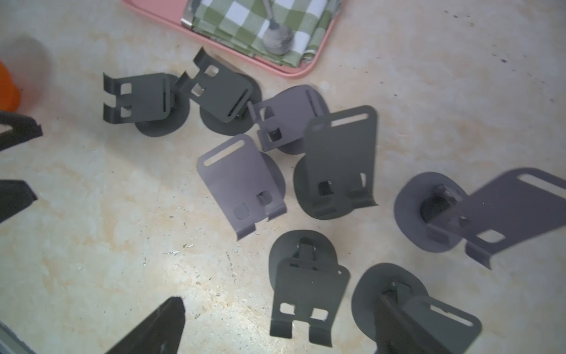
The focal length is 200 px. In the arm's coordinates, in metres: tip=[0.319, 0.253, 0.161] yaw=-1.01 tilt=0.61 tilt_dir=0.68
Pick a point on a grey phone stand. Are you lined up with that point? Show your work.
Grey phone stand: at (309, 279)
Spot straight below the gripper: (286, 269)
Gap right in the image ≈ 0.017 m
Gap up in the image ≈ -0.008 m
Image right, in the arm's axes = (cos(yaw), sin(yaw)) = (cos(-1.01), sin(-1.01)) = (0.532, -0.847)
Image up, in the arm's axes = (-sin(yaw), cos(yaw)) = (0.847, 0.532)
Move = gap right * image right + gap up * image up = 0.017 * (0.532, -0.847) + (-0.008) * (0.847, 0.532) = (0.002, -0.019) m
Goal = tip + move = (0.319, 0.253) + (0.002, -0.019) = (0.321, 0.234) m
Distance to move = sqrt(0.002^2 + (-0.019)^2) = 0.019 m
Lined up (within 0.02 m)? 0.019 < 0.02, so yes
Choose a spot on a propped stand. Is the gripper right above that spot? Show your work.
Propped stand: at (333, 176)
Spot straight below the gripper: (286, 269)
Gap right in the image ≈ 0.040 m
Gap up in the image ≈ 0.072 m
Image right, in the arm's axes = (cos(yaw), sin(yaw)) = (cos(-1.01), sin(-1.01)) = (0.532, -0.847)
Image up, in the arm's axes = (-sin(yaw), cos(yaw)) = (0.847, 0.532)
Move = gap right * image right + gap up * image up = 0.040 * (0.532, -0.847) + 0.072 * (0.847, 0.532) = (0.082, 0.004) m
Goal = tip + move = (0.319, 0.253) + (0.082, 0.004) = (0.401, 0.257) m
Distance to move = sqrt(0.082^2 + 0.004^2) = 0.082 m
Lined up (within 0.02 m)? 0.082 >= 0.02, so no
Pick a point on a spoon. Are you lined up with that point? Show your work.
Spoon: at (278, 36)
Spot straight below the gripper: (286, 269)
Gap right in the image ≈ -0.013 m
Gap up in the image ≈ 0.246 m
Image right, in the arm's axes = (cos(yaw), sin(yaw)) = (cos(-1.01), sin(-1.01)) = (0.532, -0.847)
Image up, in the arm's axes = (-sin(yaw), cos(yaw)) = (0.847, 0.532)
Move = gap right * image right + gap up * image up = -0.013 * (0.532, -0.847) + 0.246 * (0.847, 0.532) = (0.201, 0.142) m
Goal = tip + move = (0.319, 0.253) + (0.201, 0.142) = (0.520, 0.395) m
Distance to move = sqrt(0.201^2 + 0.142^2) = 0.246 m
Lined up (within 0.02 m)? 0.246 >= 0.02, so no
